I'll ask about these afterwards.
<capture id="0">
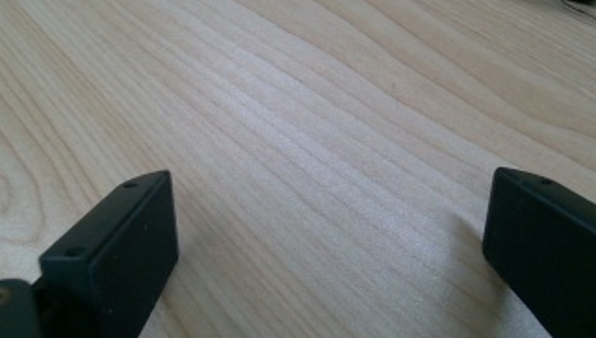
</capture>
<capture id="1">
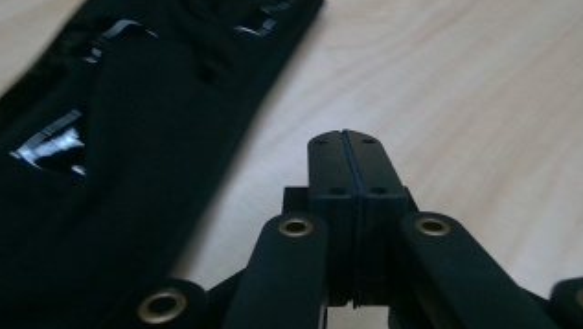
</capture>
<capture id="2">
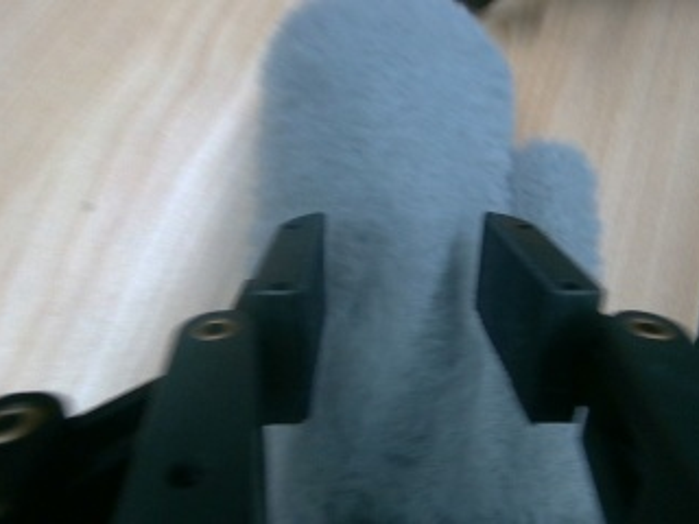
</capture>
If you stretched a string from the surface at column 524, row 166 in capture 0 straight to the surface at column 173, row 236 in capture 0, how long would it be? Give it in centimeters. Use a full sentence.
Taking depth into account, the surface at column 524, row 166 in capture 0 and the surface at column 173, row 236 in capture 0 are 9.7 centimetres apart.

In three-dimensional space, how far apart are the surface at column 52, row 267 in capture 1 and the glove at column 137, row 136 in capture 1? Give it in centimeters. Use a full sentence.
The real-world distance between the surface at column 52, row 267 in capture 1 and the glove at column 137, row 136 in capture 1 is approximately 4.9 centimetres.

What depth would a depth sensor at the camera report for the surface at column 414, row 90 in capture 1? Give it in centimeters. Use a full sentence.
The camera sees the surface at column 414, row 90 in capture 1 at a depth of 16.8 centimetres.

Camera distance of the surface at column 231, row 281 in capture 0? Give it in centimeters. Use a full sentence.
The camera sees the surface at column 231, row 281 in capture 0 at a depth of 10.0 centimetres.

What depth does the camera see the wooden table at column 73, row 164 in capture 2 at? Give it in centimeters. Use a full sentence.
The distance from the camera to the wooden table at column 73, row 164 in capture 2 is 18.7 centimetres.

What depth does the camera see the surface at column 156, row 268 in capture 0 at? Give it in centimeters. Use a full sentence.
The distance from the camera to the surface at column 156, row 268 in capture 0 is 7.7 centimetres.

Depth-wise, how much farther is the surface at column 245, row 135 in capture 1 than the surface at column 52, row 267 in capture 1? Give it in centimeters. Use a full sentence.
How much farther the surface at column 245, row 135 in capture 1 is than the surface at column 52, row 267 in capture 1 from the camera: 3.5 centimetres.

